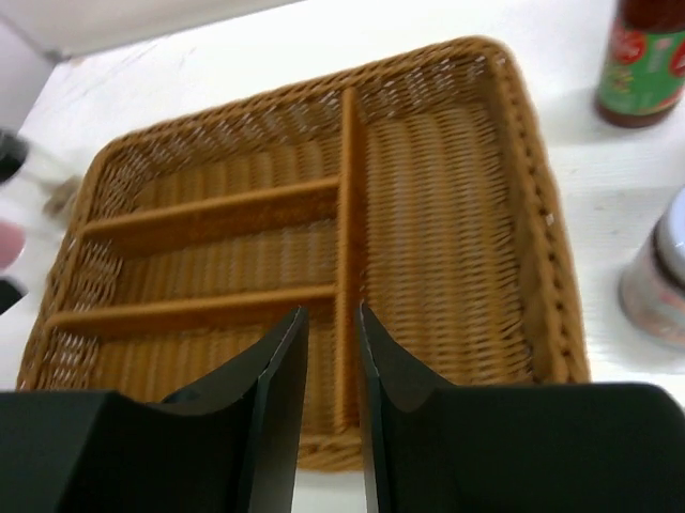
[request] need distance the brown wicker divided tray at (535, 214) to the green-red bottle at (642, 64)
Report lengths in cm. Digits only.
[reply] 12.1
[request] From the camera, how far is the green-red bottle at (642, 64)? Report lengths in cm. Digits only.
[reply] 25.6
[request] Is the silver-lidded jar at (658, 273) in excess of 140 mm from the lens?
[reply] yes
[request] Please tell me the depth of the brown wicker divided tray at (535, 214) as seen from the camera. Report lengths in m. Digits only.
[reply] 0.239
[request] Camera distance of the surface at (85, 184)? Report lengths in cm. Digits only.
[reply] 40.2
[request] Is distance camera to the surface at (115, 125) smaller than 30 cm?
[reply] no
